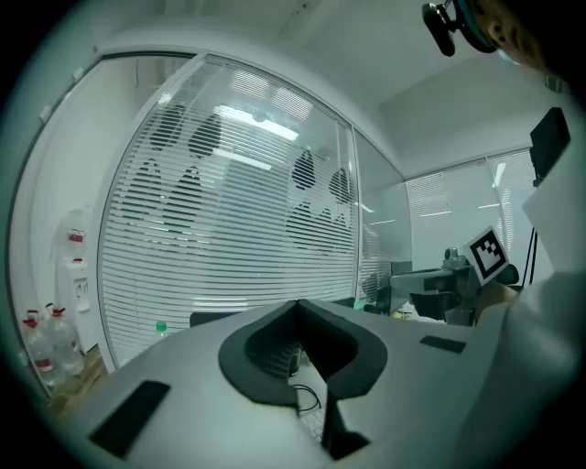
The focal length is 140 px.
Does the spot at column 287, row 249 lie beyond 100 centimetres of the camera? No.
What is the depth value of the spot at column 218, row 156? Report lengths in centimeters. Digits only. 50.2
Say the depth of the spot at column 179, row 245. Report lengths in centimeters. Digits only. 40.1
How much extra distance from the camera does the spot at column 349, row 201 have compared with the spot at column 237, row 252? Report lengths in centimeters. Digits only. 38.4
How far off is the spot at column 267, row 290 from whoever took this picture? Report lengths in centimeters. Digits only. 55.0
I want to know how far the spot at column 247, row 304 is from the camera. Report lengths in centimeters. Digits only. 49.8
